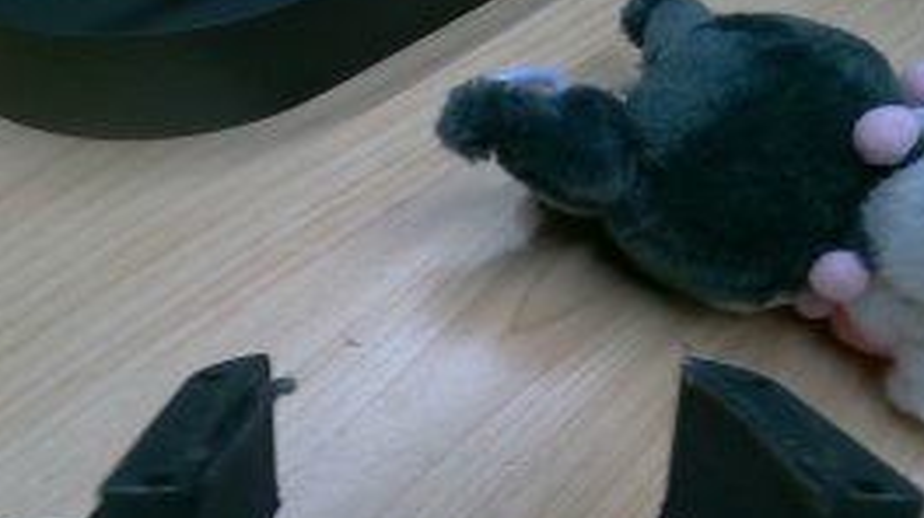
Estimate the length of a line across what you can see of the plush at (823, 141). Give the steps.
Physical size ≈ 5.8 cm
Edge pixels: (736, 310), (874, 46)
Apparent size = sqrt((874 - 736)^2 + (310 - 46)^2) = 298 px
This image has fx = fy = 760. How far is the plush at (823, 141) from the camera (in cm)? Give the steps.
Distance = focal length * physical size / apparent size = 760 * 5.8 / 298 = 14.8 cm
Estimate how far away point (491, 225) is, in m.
0.19
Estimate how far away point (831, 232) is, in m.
0.14
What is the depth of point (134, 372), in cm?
16.3
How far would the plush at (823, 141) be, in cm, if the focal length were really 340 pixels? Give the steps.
Distance = focal length * physical size / apparent size = 340 * 5.8 / 298 = 6.6 cm
